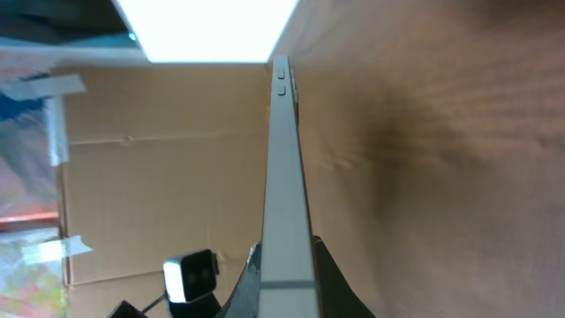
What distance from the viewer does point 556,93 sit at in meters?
0.165

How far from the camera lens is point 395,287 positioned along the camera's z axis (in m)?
0.333

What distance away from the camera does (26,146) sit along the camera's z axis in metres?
0.758

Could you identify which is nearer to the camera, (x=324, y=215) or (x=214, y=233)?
(x=324, y=215)

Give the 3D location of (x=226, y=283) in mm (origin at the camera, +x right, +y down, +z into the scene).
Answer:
(-156, 371, 836)

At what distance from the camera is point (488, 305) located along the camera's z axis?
0.217m

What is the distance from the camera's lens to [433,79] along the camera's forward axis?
0.253 m

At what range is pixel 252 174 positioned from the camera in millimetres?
863

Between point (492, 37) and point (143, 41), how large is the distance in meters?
0.729

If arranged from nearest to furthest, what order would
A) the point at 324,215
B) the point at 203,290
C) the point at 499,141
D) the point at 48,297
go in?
the point at 499,141 < the point at 203,290 < the point at 324,215 < the point at 48,297

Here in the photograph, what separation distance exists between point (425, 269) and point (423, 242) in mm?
27

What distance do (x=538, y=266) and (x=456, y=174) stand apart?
80 millimetres

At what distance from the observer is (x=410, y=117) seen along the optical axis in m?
0.285

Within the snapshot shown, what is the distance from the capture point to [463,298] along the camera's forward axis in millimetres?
239

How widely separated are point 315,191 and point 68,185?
679mm

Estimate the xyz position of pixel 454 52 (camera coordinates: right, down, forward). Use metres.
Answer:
(0.141, -0.085, 0.230)

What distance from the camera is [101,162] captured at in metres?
0.787

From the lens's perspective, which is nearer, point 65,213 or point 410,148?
point 410,148

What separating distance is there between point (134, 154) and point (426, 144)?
76.3cm

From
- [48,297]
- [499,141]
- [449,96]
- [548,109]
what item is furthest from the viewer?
[48,297]

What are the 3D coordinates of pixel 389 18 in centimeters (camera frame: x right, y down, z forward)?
(11.7, -14.7, 30.2)

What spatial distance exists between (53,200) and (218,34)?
62.4 cm

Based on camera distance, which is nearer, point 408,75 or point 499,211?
point 499,211
